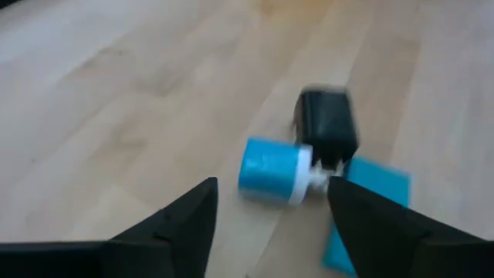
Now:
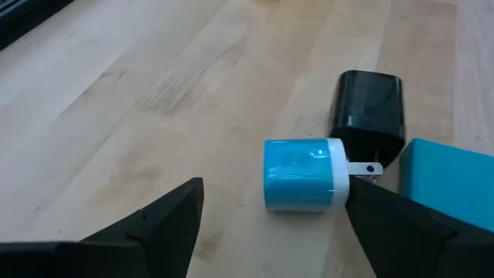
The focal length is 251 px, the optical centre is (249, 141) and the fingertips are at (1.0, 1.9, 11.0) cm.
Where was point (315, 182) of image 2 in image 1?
[281, 179]
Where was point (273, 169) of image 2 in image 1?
[251, 164]
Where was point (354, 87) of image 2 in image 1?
[319, 106]
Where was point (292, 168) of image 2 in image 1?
[267, 166]
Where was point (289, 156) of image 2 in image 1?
[266, 155]
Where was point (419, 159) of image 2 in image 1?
[355, 173]
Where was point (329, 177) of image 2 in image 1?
[292, 177]
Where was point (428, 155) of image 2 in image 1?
[362, 171]
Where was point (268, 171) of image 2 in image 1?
[246, 164]
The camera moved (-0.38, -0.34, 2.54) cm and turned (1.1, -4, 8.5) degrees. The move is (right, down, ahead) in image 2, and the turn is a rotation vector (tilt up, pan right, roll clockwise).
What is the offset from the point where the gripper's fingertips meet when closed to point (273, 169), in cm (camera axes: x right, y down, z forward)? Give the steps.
Match in image 1: (251, 164)
Lens distortion: small
Corrected for the turn = (251, 164) rotated by (-1.1, 4, -8.5) degrees = (272, 167)
Parallax in y = 167 - 169 = -2 px, too small to triangulate
Depth by eye ≈ 10.7 cm
Right of the camera = (x - centre x) × depth / focal length = (273 - 249) × 10.7 / 251 = 1.0 cm
Down from the camera = (y - centre y) × depth / focal length = (169 - 141) × 10.7 / 251 = 1.2 cm
Offset = (right, down, depth) - fingertips = (1.0, 1.2, 10.7) - (1.0, 1.9, 11.0) = (0.0, -0.7, -0.3) cm
Between the fingers? yes
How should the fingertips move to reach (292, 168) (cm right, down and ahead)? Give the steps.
Match in image 1: (267, 166)
Lens distortion: small
Corrected for the turn = (267, 166) rotated by (-1.1, 4, -8.5) degrees = (289, 167)
Parallax in x = 289 - 292 = -3 px, too small to triangulate
Depth by eye ≈ 10.5 cm
Right of the camera = (x - centre x) × depth / focal length = (292 - 249) × 10.5 / 251 = 1.8 cm
Down from the camera = (y - centre y) × depth / focal length = (168 - 141) × 10.5 / 251 = 1.1 cm
Offset = (right, down, depth) - fingertips = (1.8, 1.1, 10.5) - (1.0, 1.9, 11.0) = (0.8, -0.8, -0.5) cm
Between the fingers? yes
